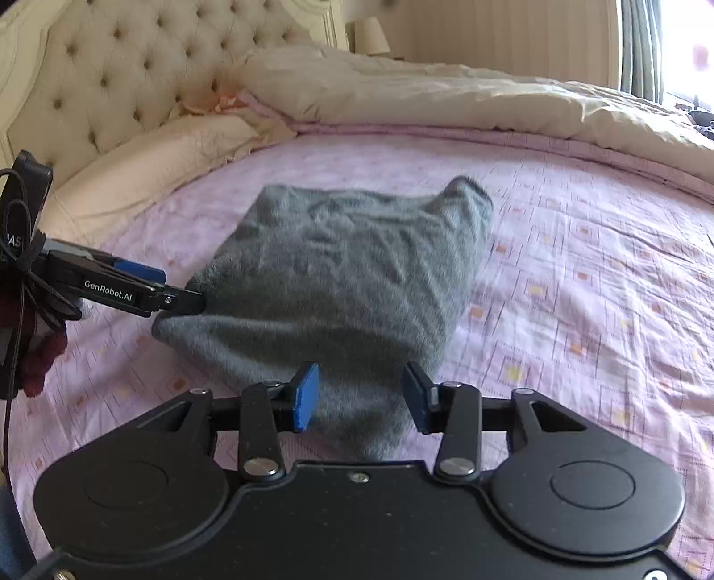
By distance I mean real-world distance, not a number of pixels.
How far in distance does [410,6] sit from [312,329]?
2584mm

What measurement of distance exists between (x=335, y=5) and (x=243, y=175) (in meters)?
1.37

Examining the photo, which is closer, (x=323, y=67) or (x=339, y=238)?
(x=339, y=238)

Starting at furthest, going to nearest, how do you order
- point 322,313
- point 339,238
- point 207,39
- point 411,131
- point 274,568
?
1. point 207,39
2. point 411,131
3. point 339,238
4. point 322,313
5. point 274,568

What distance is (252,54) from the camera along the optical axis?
729mm

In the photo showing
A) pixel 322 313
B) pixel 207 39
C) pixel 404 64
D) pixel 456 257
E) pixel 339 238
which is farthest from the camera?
pixel 404 64

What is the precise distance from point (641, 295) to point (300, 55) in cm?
98.2

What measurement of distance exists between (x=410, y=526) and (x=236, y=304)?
204 millimetres

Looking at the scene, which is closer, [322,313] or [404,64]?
[322,313]

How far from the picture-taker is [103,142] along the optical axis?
2.165 ft

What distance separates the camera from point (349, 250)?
0.23 m

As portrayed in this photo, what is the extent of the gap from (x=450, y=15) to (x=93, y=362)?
2461 millimetres

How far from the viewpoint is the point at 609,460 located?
1.87 inches

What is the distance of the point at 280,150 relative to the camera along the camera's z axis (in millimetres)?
659

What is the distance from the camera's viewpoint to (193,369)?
0.21m

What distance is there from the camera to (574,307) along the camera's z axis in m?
0.21

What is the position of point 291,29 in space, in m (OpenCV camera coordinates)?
(-0.291, -1.100, 1.055)

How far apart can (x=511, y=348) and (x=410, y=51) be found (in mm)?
2479

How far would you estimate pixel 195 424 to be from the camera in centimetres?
6.9

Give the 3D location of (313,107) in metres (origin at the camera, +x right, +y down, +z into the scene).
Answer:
(-0.114, -0.437, 0.700)

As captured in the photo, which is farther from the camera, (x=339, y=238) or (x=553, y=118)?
(x=553, y=118)

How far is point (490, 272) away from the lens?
258 millimetres

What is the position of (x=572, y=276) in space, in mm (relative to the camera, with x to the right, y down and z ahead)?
(180, -13, 242)
